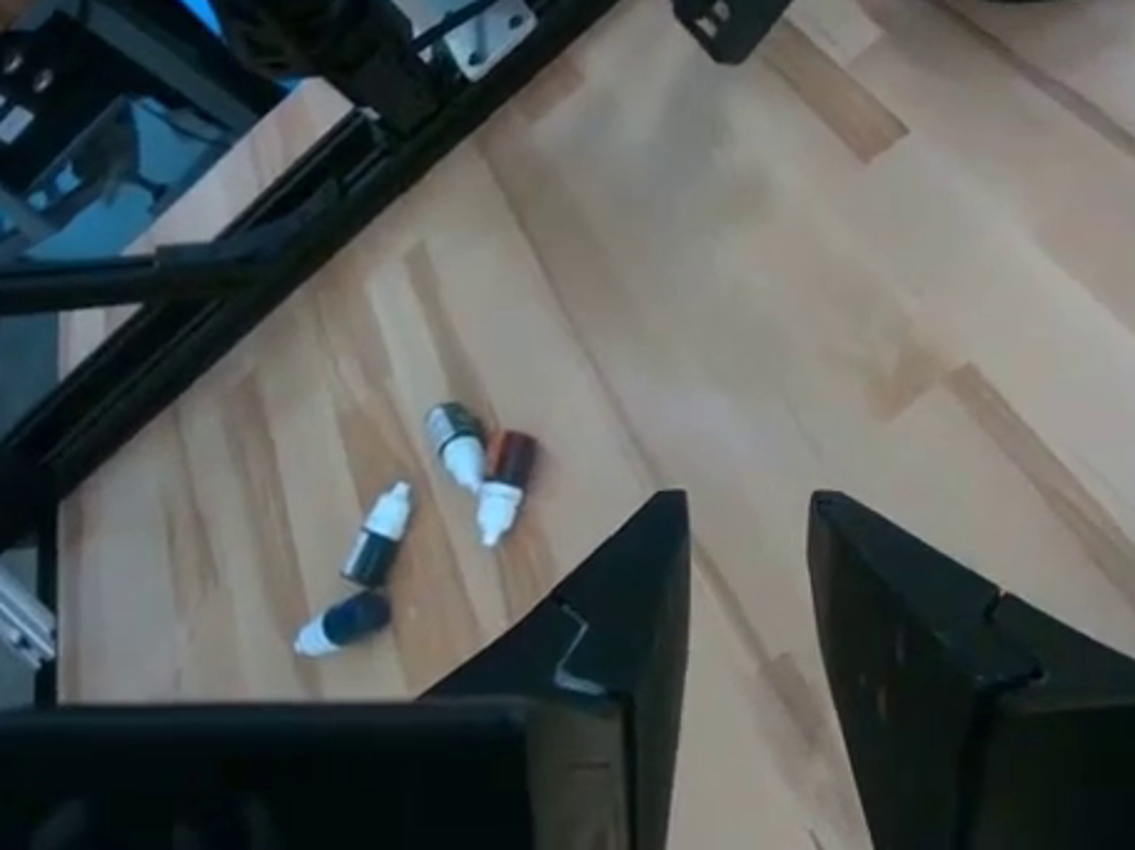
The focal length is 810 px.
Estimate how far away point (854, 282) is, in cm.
31.8
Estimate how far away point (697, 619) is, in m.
0.296
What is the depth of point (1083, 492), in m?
0.252
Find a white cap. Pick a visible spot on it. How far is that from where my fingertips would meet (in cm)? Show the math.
Where the fingertips would meet: pixel (763, 536), depth ≈ 10.9 cm
White cap: pixel (500, 497), depth ≈ 34.2 cm
Forward = object depth − fingertip depth = 34.2 − 10.9 = 23.3 cm
Right of the fingertips ≈ -8.8 cm
Down from the fingertips ≈ 2.3 cm
Total distance = √(forward² + right² + down²) = √(23.3² + (-8.8)² + 2.3²) = 25.0 cm
